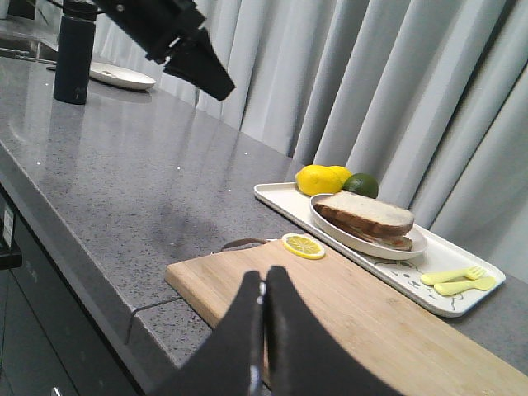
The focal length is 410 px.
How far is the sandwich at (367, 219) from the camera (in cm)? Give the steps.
True span ≈ 14.1 cm
Edges: (316, 202), (407, 232)
Apparent span = √((407 − 316)² + (232 − 202)²) = 96 px
Depth = focal length × true span ÷ apparent span = 410 × 14.1 ÷ 96 = 60.2 cm
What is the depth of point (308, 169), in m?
0.776
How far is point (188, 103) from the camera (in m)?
1.367
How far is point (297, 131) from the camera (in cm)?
109.4
